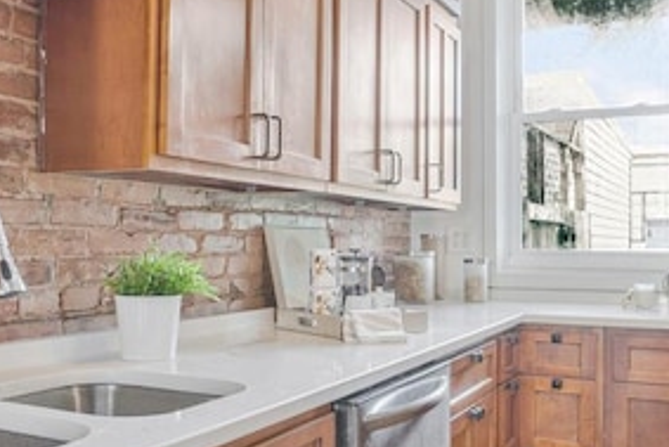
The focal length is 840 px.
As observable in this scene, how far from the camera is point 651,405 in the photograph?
9.29 ft

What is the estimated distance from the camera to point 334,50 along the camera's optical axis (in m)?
2.39

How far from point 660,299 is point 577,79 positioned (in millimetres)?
1061

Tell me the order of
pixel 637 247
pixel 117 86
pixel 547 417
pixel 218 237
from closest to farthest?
pixel 117 86 → pixel 218 237 → pixel 547 417 → pixel 637 247

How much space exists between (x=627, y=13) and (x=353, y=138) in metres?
1.77

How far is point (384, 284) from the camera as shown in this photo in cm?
313

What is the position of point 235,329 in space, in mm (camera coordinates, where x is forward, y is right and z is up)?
(2374, -286, -306)

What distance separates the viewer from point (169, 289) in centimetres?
186

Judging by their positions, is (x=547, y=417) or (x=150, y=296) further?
(x=547, y=417)

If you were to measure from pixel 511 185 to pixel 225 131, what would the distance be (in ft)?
7.26

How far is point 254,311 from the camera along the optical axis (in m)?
2.49

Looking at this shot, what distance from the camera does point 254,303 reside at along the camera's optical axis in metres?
2.57

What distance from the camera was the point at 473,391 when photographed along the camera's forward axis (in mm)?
2462

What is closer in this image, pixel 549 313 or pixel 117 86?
pixel 117 86

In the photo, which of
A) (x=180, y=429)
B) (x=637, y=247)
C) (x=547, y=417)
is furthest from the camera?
(x=637, y=247)

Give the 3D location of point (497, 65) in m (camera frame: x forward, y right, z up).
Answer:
(3.81, 0.72, 0.70)

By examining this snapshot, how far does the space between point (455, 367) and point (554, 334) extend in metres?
0.81

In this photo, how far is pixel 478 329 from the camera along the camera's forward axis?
2.51m

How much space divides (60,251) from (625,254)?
8.24 ft

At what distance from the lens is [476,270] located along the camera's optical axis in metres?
3.55

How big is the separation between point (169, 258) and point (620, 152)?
2411 mm

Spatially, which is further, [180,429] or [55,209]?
[55,209]

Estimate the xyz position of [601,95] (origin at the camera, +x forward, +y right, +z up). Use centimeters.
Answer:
(370, 114, 54)
